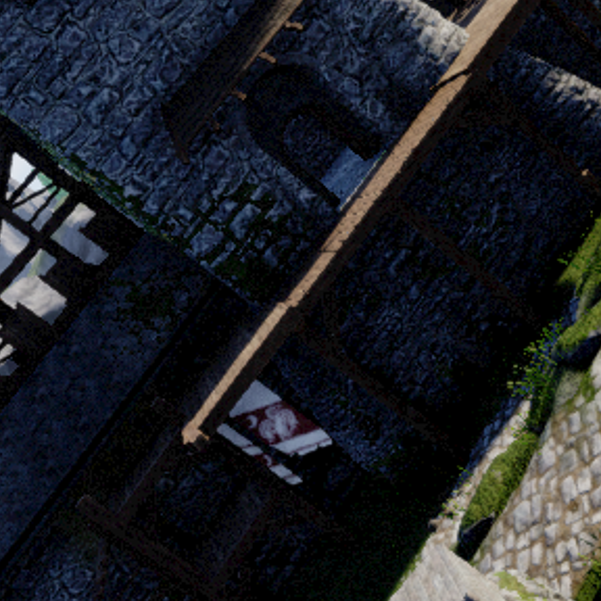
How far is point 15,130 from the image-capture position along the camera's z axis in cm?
2000

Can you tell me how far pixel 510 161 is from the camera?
1963cm

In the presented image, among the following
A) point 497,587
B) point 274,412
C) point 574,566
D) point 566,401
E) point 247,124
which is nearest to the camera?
point 497,587

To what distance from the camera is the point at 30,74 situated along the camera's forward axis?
684 inches

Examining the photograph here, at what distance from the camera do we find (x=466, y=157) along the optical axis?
19.7 meters

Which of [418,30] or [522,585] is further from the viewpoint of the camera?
[418,30]

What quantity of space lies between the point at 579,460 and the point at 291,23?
13.3m

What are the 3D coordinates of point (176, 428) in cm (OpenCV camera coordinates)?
(-341, 346, 1846)

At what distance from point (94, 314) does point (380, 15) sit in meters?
12.2

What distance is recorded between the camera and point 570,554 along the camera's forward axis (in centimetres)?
1011

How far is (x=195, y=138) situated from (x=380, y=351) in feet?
26.0

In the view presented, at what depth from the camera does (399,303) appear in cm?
1924

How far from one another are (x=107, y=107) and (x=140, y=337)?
268 inches

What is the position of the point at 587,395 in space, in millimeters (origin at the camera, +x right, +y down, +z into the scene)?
(4801, 1548, 11342)

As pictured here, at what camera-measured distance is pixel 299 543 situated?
72.4ft

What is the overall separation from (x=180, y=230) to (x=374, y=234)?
217 inches

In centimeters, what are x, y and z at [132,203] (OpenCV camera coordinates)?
(-464, -274, 1824)

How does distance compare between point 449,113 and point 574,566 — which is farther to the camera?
point 449,113

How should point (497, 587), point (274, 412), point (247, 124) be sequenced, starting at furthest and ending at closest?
point (247, 124) > point (274, 412) > point (497, 587)

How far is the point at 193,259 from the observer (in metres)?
20.5

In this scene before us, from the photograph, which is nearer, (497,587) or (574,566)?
(497,587)

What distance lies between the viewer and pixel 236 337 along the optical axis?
19511 mm

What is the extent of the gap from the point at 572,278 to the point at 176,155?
11.4 metres
